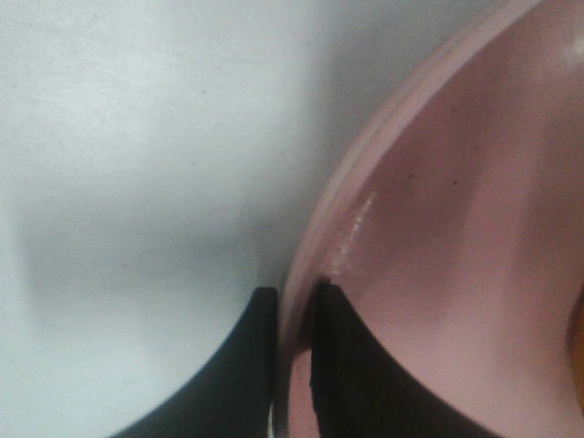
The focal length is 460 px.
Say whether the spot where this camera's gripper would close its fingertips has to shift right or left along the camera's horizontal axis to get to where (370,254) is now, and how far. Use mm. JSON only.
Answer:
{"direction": "right", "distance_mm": 21}

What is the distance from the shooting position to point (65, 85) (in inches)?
3.72

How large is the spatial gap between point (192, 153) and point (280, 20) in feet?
0.114

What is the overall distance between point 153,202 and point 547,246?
0.355ft

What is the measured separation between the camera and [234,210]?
109 millimetres

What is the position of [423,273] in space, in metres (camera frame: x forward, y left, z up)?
(0.127, -0.037, -0.020)

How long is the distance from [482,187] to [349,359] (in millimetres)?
64

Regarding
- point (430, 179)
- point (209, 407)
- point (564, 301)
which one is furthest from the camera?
point (564, 301)

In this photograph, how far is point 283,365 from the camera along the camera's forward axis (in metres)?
0.110

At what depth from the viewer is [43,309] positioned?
112 millimetres

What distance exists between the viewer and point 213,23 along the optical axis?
95 mm

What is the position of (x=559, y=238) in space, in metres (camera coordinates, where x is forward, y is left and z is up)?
(0.130, -0.076, -0.010)

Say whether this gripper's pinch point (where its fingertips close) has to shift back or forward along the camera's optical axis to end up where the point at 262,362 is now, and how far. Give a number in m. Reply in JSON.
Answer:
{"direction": "back", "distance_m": 0.040}

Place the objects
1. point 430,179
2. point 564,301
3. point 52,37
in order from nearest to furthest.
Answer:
point 52,37
point 430,179
point 564,301

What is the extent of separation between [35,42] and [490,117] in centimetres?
10.3

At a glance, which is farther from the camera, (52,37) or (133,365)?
(133,365)

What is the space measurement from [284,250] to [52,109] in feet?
0.199

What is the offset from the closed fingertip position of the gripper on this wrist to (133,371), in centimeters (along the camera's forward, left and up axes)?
(0.1, 4.2, -1.4)

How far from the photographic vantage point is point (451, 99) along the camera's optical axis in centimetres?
11.0

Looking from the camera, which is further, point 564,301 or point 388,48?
point 564,301

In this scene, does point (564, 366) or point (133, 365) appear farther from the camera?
point (564, 366)

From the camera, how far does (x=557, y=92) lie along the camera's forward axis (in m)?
0.114

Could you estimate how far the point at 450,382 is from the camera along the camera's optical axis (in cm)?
14.2

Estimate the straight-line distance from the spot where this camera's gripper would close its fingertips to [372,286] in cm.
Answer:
2.4

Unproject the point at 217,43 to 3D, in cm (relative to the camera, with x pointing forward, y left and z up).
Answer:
(9.6, 1.6, 3.3)

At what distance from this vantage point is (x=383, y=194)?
0.116m
